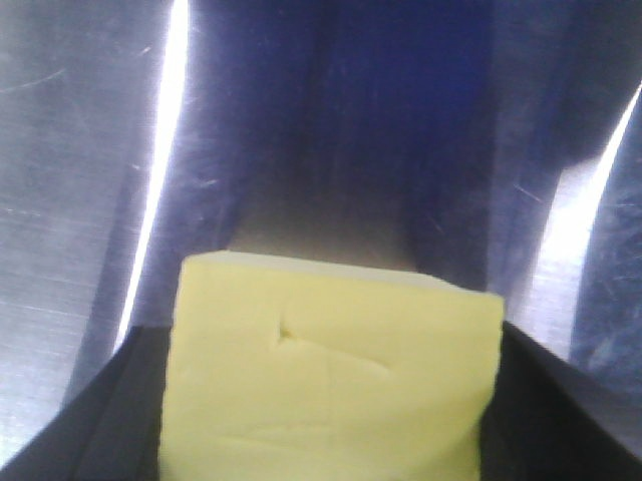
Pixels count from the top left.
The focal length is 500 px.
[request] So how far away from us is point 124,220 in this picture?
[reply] 14 centimetres
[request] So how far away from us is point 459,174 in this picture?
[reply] 15 centimetres
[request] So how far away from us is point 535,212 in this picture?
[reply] 15 centimetres
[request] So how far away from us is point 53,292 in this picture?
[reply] 14 centimetres
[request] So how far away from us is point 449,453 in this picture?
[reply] 8 centimetres
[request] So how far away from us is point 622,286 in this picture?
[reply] 15 centimetres
